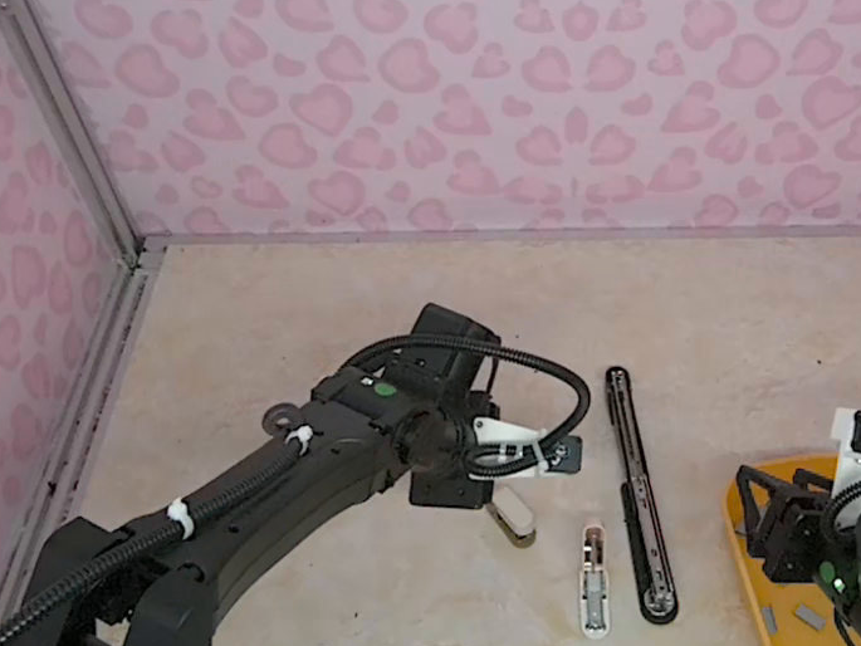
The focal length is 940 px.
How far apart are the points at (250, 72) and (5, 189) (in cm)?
29.1
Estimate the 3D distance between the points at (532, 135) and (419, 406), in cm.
58.5
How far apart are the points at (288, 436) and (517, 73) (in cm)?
64.5
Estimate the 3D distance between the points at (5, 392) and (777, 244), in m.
0.93
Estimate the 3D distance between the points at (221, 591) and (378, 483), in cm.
15.4
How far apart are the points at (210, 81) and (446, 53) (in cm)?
27.8
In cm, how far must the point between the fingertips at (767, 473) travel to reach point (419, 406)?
32.5
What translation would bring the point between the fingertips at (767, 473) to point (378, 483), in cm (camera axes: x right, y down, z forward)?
-30.4, -2.2, -17.0
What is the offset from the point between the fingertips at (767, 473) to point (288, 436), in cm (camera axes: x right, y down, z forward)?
-34.9, -6.1, -23.1
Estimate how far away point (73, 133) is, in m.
1.11
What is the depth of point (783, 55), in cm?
107.6
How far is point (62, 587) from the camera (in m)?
0.47
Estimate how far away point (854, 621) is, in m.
0.66
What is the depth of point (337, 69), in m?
1.08
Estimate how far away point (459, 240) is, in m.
1.25
